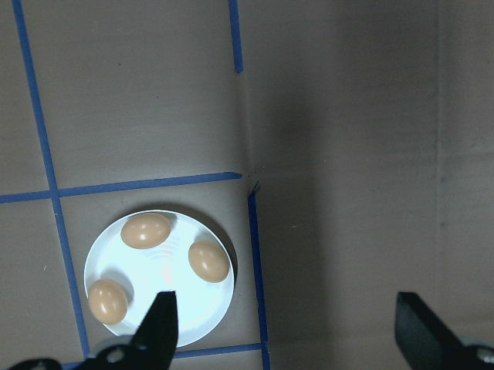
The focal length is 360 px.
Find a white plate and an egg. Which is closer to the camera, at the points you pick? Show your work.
White plate: at (144, 273), depth ≈ 44.9 cm
Egg: at (148, 229), depth ≈ 40.6 cm
Compare the depths: 40.6 < 44.9
Answer: egg
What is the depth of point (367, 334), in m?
0.48
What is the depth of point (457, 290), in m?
0.47
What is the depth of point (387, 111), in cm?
42.2
